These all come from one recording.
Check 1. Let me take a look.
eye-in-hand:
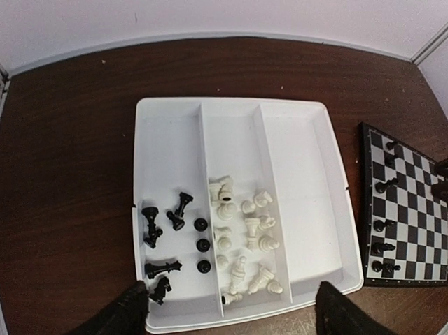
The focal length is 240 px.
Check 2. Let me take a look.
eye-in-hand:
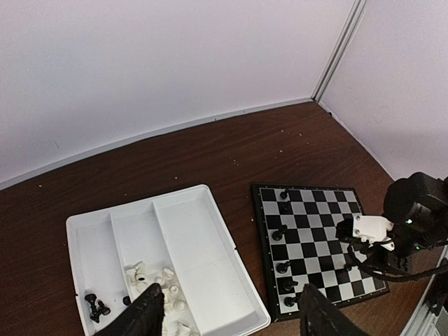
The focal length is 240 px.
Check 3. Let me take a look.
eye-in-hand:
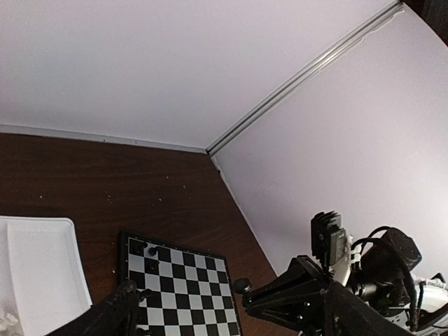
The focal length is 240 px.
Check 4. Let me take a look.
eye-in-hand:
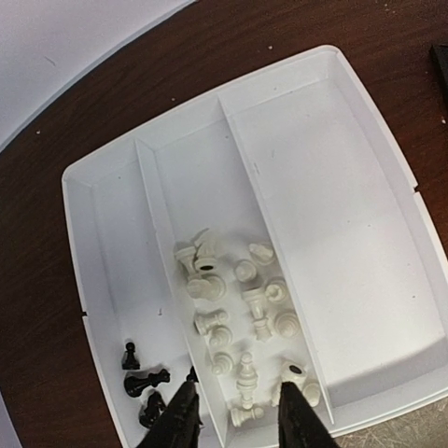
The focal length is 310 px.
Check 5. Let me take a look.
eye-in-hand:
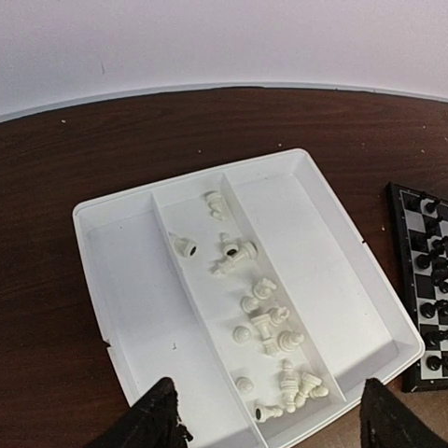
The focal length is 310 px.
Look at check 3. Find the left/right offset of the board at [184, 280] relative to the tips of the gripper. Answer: left: 9.6 cm
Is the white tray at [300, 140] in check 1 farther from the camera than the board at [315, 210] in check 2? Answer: no
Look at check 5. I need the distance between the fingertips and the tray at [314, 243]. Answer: around 26.8 cm
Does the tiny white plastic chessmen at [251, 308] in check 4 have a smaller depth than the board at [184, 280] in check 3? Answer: yes
